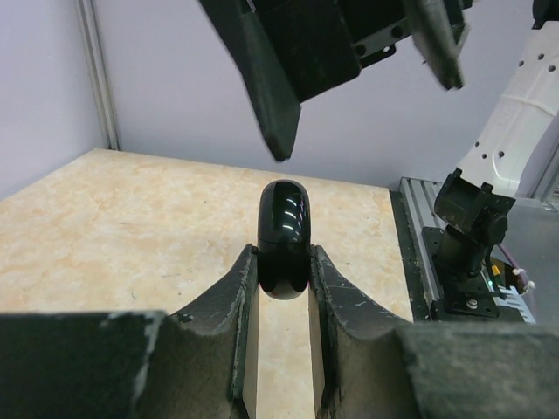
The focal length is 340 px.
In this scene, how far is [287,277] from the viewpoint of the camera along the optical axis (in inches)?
4.99

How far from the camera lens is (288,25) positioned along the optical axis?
170mm

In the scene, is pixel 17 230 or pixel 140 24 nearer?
pixel 17 230

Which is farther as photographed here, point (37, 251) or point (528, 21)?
point (528, 21)

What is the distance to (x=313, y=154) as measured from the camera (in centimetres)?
80.2

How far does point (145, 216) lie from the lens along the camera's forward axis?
23.39 inches

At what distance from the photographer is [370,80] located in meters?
0.702

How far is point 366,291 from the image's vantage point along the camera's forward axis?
0.476 meters

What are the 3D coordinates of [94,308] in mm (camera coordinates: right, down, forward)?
(-232, 121, 414)

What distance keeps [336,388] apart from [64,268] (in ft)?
1.666

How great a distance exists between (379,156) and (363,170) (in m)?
0.048

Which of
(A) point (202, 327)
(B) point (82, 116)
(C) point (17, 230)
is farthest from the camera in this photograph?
(B) point (82, 116)

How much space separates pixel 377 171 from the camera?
798mm

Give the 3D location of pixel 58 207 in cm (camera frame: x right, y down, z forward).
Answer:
(-39.9, -0.5, 59.6)

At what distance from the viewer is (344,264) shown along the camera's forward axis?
52.1 cm

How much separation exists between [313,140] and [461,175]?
0.390 metres

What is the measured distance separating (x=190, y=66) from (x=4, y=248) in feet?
1.628

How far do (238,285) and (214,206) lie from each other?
0.550m

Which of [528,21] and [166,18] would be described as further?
[166,18]

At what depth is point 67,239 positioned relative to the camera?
52.2 cm

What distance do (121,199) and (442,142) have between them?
0.670 m

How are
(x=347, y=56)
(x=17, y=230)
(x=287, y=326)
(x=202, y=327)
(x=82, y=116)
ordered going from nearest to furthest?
(x=202, y=327) < (x=347, y=56) < (x=287, y=326) < (x=17, y=230) < (x=82, y=116)

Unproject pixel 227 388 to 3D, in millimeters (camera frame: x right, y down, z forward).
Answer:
(-11, 36, 69)
